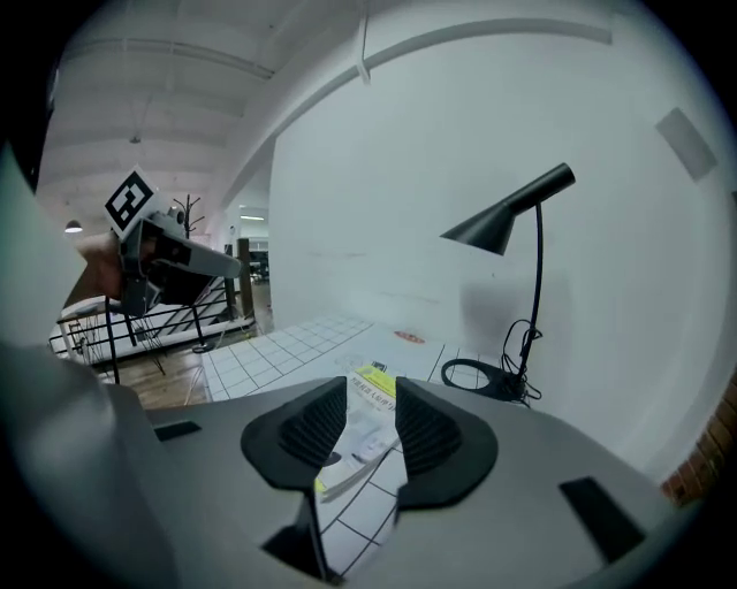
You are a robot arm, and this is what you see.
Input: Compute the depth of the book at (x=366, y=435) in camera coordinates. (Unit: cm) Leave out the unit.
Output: 24.5
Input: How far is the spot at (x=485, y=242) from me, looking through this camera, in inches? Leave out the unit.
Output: 12.0
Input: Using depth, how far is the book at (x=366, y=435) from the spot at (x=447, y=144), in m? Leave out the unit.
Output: 0.842
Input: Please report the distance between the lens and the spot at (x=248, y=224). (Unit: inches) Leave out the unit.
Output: 157.7
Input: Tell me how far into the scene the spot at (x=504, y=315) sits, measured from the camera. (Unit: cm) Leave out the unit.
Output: 46.3
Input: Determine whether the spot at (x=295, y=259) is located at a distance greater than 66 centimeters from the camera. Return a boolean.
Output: true
